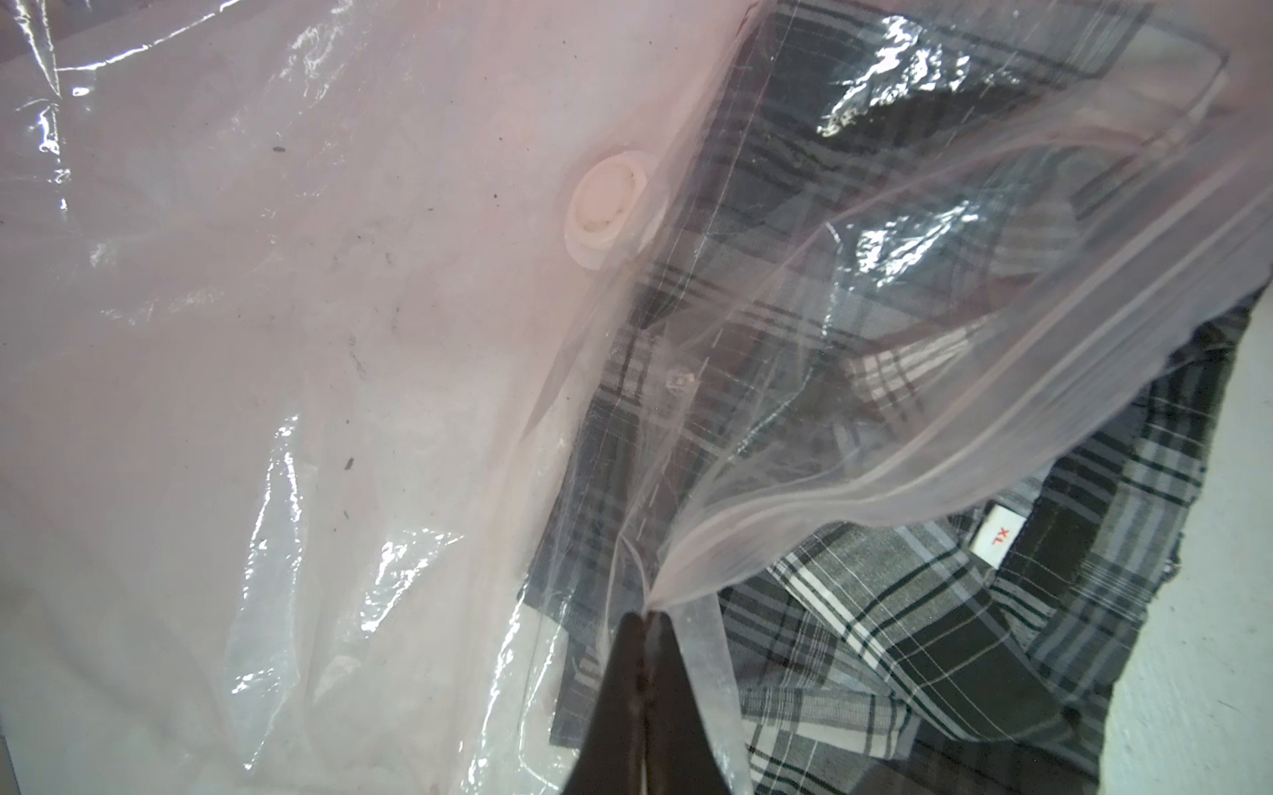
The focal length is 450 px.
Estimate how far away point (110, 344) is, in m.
0.24
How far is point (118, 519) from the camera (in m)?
0.24
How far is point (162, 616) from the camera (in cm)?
23.1
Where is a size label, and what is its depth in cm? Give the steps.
Position in the image: (1001, 528)
Edges: (982, 559), (1011, 510)
Span in pixels = √((1011 - 982)² + (559 - 510)²) = 57 px
Actual span ≈ 1.9 cm
Distance from the camera = focal length · actual span / span in pixels = 450 · 1.9 / 57 = 15.0 cm
